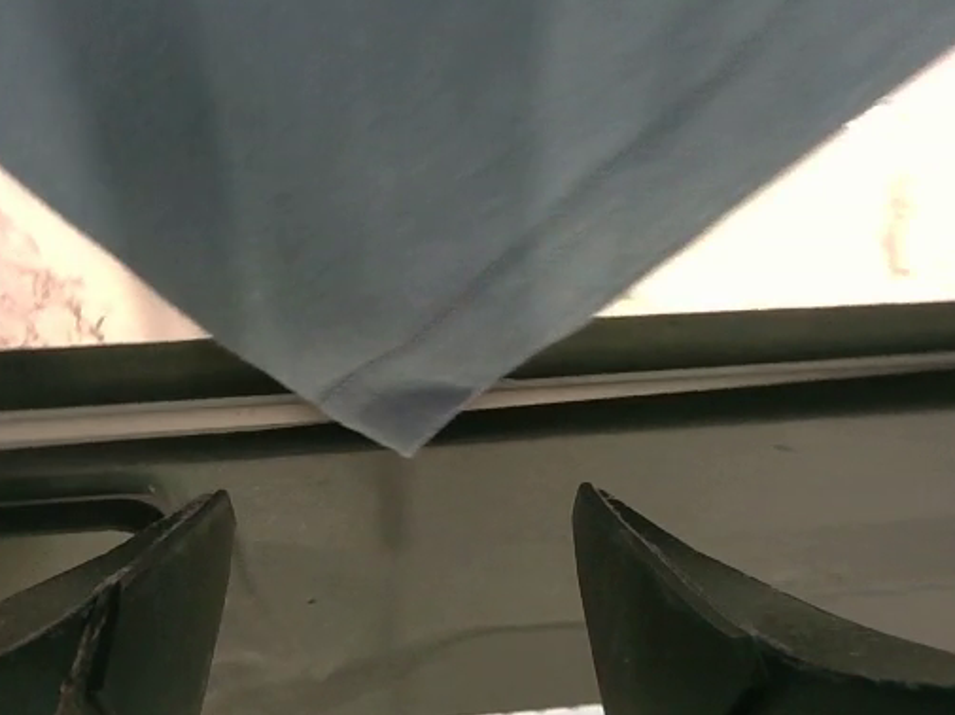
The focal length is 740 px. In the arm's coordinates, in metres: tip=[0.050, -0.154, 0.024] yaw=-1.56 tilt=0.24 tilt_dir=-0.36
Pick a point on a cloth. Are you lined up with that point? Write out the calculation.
Cloth: pixel (388, 171)
Going straight down, the gripper lands at: (390, 450)
Error right in the image ~ 0.001 m
Error up in the image ~ 0.062 m
Image right, in the arm's axes = (cos(yaw), sin(yaw)) = (cos(-1.56), sin(-1.56)) = (0.011, -1.000)
Image up, in the arm's axes = (-sin(yaw), cos(yaw)) = (1.000, 0.011)
Move = error right * image right + error up * image up = 0.001 * (0.011, -1.000) + 0.062 * (1.000, 0.011) = (0.062, 0.000) m
Goal = tip + move = (0.050, -0.154) + (0.062, 0.000) = (0.112, -0.154) m
Length of the move = sqrt(0.062**2 + 0.000**2) = 0.062 m
Lined up (within 0.02 m)? 0.062 >= 0.02, so no
